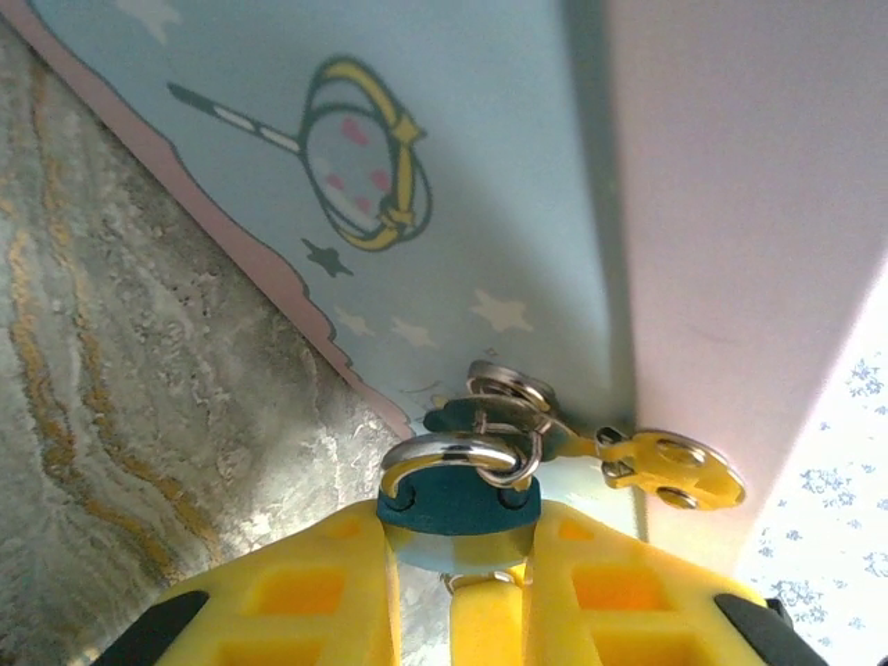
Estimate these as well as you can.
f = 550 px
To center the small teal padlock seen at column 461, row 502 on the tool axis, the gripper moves 0.000 m to the right and 0.012 m up.
